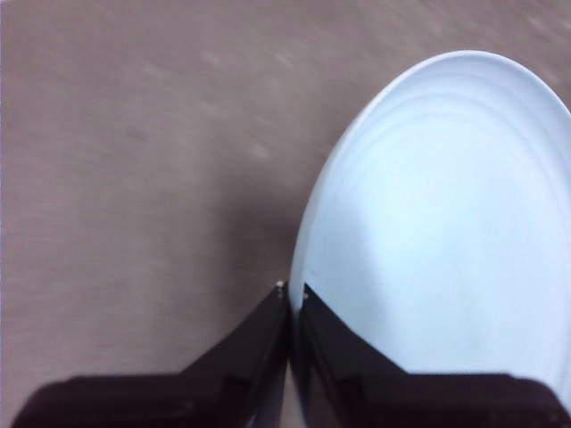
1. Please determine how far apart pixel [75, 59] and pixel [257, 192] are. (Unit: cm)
29.4
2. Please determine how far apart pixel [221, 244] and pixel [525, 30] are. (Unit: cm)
43.6
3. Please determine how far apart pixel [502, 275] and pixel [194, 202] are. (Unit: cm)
28.2
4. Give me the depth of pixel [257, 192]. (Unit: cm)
40.0
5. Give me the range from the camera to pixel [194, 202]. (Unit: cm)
39.8
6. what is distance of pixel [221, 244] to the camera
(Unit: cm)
37.7
